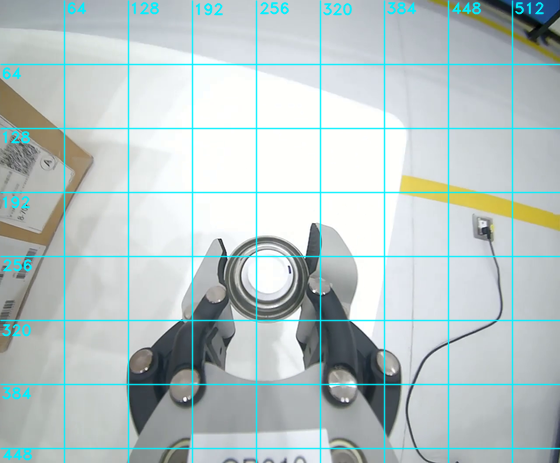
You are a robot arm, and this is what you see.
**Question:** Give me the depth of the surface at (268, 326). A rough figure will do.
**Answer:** The surface at (268, 326) sits about 22 centimetres away.

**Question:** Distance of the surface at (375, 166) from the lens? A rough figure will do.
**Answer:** Estimated at 26 centimetres.

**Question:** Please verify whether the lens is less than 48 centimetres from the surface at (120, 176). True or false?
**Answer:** True

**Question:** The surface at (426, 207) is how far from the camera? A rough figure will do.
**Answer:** Depth: 88 centimetres.

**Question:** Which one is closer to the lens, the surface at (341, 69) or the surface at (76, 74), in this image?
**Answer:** It's the surface at (76, 74).

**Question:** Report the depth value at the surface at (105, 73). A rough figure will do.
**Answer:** About 25 centimetres.

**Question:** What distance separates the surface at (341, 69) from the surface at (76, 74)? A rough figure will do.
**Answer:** My estimate is 125 centimetres.

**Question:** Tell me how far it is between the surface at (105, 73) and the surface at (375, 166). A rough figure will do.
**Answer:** About 36 centimetres, straight-line.

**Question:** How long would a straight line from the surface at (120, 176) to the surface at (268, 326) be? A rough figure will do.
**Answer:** Around 23 centimetres, point to point.

